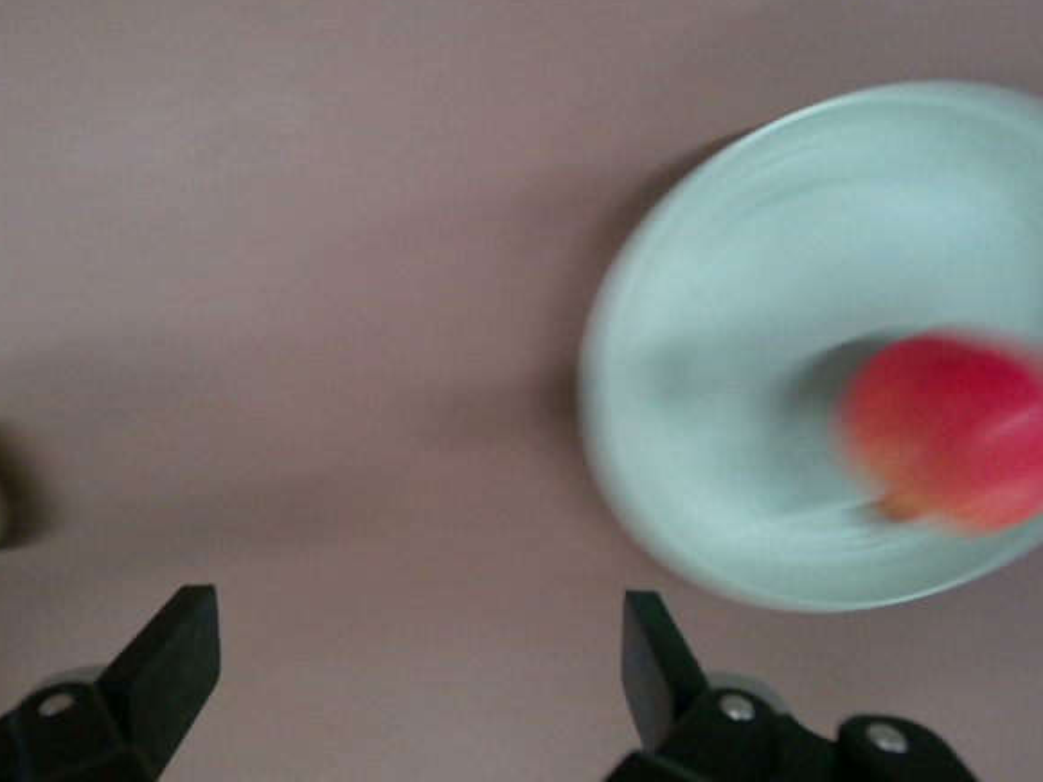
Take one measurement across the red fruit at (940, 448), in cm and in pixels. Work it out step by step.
Physical size ≈ 7.4 cm
Opposite edges: (940, 335), (940, 520)
Size in the image = 520 − 335 = 185 px
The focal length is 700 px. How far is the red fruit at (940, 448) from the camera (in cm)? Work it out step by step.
Distance from the camera = focal length × physical size / size in the image = 700 × 7.4 / 185 = 28.0 cm
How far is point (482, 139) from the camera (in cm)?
29.3
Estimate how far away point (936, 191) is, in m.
0.281
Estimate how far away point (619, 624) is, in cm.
35.4
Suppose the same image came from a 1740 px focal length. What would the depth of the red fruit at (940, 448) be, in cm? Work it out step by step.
Distance from the camera = focal length × physical size / size in the image = 1740 × 7.4 / 185 = 69.6 cm
